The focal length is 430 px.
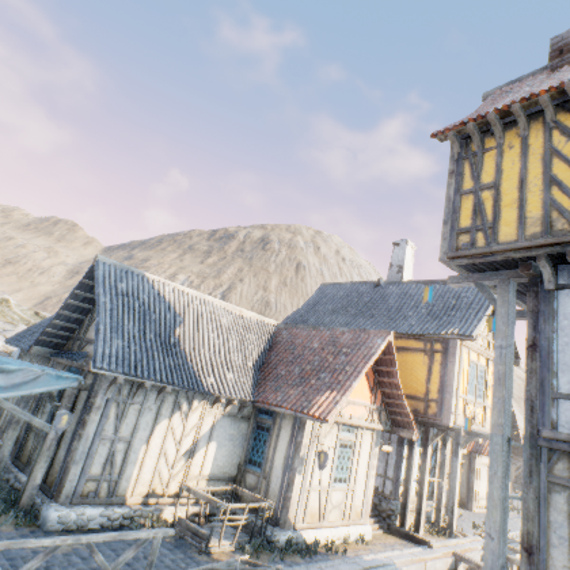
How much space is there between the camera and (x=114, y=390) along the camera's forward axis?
11.9 m

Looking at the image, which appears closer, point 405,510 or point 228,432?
point 228,432

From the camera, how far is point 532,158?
7.68m

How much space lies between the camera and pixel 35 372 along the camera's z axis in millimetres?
11138

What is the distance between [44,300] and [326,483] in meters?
81.2

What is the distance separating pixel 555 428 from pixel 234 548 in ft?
27.8

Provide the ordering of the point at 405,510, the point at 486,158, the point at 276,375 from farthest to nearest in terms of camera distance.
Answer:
the point at 405,510 > the point at 276,375 > the point at 486,158

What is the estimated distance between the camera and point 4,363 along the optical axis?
11064mm

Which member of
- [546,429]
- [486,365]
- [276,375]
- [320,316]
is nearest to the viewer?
[546,429]

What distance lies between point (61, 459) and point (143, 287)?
494cm

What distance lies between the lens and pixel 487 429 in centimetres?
1784

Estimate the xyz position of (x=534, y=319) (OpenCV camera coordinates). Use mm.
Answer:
(4522, 604, 7684)

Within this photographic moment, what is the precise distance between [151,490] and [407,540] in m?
9.18

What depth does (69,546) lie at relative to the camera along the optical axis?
33.3 feet

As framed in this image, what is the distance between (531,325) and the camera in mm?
7701

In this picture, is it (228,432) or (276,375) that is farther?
(276,375)

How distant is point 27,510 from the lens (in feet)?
36.9

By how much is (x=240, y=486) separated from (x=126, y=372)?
5470 mm

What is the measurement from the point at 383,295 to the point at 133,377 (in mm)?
12696

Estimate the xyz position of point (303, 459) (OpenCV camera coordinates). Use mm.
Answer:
(592, 4945, 13340)

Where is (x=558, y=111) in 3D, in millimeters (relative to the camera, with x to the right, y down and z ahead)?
(5172, -3265, 7485)

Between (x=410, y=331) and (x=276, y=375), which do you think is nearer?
(x=276, y=375)

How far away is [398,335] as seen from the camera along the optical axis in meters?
18.1
